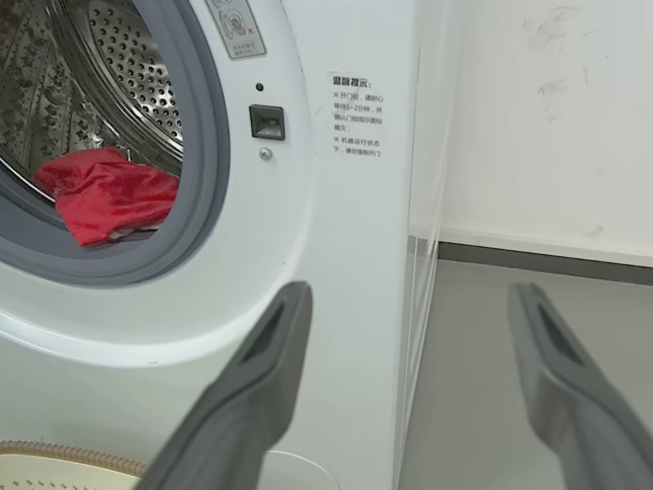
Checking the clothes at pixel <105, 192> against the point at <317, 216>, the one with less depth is the point at <317, 216>.
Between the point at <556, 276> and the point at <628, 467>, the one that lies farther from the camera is the point at <556, 276>.
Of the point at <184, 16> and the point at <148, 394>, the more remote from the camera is the point at <148, 394>.
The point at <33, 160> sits 61.1 centimetres from the camera.
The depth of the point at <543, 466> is 61.8 centimetres.
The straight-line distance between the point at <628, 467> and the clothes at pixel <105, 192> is 52.0 centimetres.
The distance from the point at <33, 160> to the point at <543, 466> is 72.4 centimetres.
